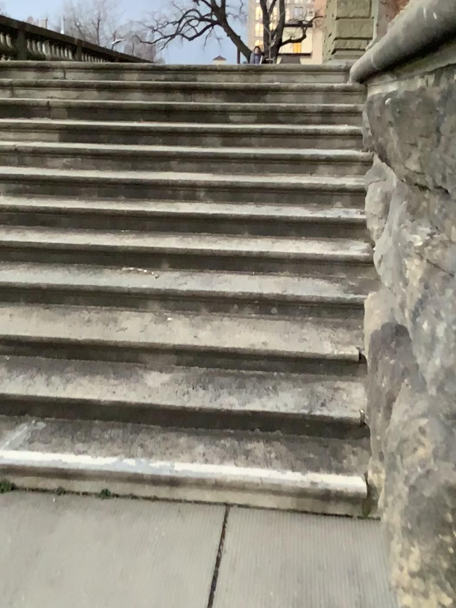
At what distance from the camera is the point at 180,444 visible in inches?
112

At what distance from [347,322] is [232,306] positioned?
0.58 metres

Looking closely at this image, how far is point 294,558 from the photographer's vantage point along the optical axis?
2.37 m

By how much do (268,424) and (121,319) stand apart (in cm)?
95

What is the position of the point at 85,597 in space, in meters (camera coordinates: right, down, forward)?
(-0.44, 0.90, 2.17)

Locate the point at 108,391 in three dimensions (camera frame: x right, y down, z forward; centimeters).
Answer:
(-52, 38, 302)

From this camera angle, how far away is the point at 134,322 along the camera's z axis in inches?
134

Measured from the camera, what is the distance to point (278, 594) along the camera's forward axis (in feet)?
7.22

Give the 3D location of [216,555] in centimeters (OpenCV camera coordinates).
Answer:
(-4, 85, 237)

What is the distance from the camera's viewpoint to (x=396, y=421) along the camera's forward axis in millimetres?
2124

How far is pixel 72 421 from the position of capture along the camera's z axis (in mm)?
2939

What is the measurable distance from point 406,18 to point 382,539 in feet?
5.13

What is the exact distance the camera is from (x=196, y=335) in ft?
10.9

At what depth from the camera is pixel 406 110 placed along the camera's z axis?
2.19 m

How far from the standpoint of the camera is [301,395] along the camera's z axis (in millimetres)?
3019

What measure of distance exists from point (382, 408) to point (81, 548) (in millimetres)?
1135
